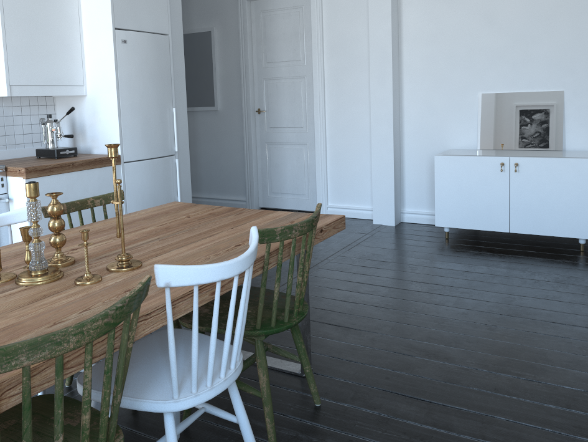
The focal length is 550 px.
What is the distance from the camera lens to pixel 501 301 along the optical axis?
3.36 m

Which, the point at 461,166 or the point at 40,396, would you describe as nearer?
the point at 40,396

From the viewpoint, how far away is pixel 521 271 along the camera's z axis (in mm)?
3881

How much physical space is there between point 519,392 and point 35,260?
1.95 meters

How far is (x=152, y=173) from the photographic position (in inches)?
171

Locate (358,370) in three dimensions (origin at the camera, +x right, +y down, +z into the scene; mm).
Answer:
(294, 679, 2616)

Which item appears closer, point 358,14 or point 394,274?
point 394,274

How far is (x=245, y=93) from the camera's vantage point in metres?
6.05

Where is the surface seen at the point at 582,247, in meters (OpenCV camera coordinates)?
(2.23, 0.20, 4.28)

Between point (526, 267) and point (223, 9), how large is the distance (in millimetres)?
4185

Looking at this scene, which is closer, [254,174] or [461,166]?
[461,166]

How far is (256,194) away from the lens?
6.29m

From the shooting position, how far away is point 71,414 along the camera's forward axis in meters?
1.51

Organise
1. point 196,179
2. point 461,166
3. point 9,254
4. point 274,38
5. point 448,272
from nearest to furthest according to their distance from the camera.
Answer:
point 9,254
point 448,272
point 461,166
point 274,38
point 196,179

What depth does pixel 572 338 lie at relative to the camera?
2847 millimetres

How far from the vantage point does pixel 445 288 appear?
11.9 ft

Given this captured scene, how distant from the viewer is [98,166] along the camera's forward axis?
3907 mm

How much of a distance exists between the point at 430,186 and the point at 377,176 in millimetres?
518

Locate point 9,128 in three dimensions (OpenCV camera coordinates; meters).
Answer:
(-2.11, -0.68, 4.02)

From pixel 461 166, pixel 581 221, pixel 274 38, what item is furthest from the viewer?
pixel 274 38

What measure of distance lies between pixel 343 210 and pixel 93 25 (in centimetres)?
302

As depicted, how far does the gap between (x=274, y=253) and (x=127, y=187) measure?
253cm

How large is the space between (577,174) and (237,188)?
11.9ft
